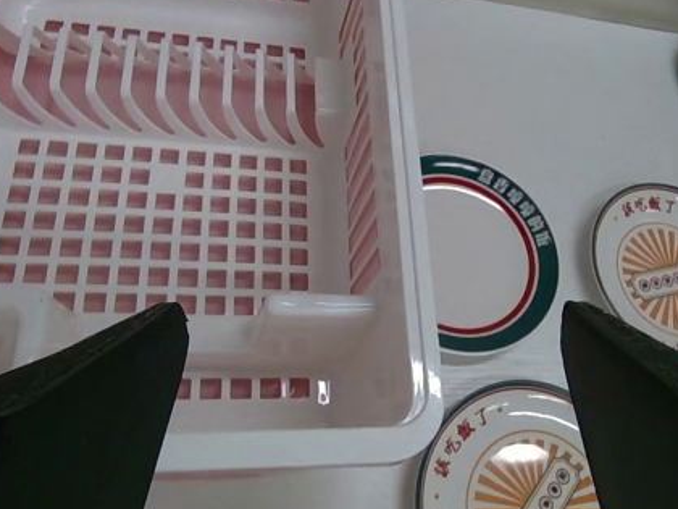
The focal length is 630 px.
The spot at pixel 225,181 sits 50cm from the camera.
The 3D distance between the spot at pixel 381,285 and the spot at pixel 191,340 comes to 14cm.
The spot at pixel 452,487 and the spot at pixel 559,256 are 22cm apart.
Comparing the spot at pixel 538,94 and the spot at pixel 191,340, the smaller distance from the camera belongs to the spot at pixel 191,340.
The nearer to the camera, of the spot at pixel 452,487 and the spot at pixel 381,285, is the spot at pixel 381,285.
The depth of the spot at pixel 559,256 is 54cm.
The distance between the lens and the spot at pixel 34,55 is 47cm.
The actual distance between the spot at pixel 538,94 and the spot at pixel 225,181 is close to 33cm.
